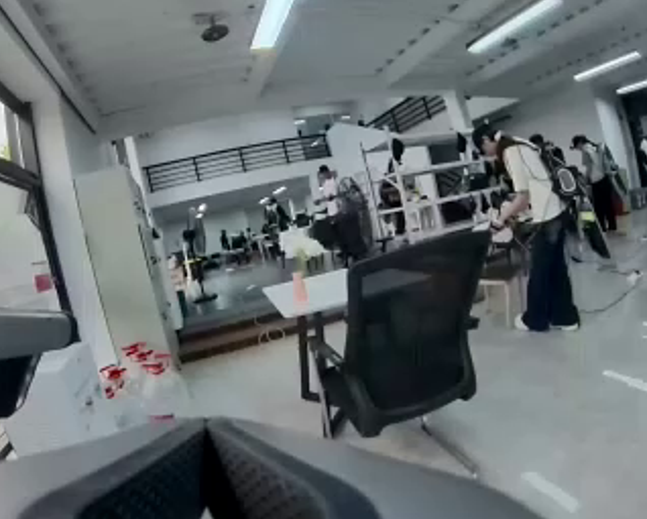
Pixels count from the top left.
- measured distance the surface at (226, 224) to the surface at (277, 80): 218 cm
- the surface at (155, 259)/the surface at (277, 80) farther from lens: the surface at (277, 80)
- more distant of the surface at (123, 167) / the surface at (222, 145): the surface at (222, 145)
- more distant of the surface at (19, 31) / the surface at (226, 206): the surface at (226, 206)
- the surface at (226, 224) distance from lens: 449 cm
- dist the surface at (226, 206) to the surface at (19, 31): 356 cm
- 3D dist the surface at (155, 259) to the surface at (123, 167): 88 cm
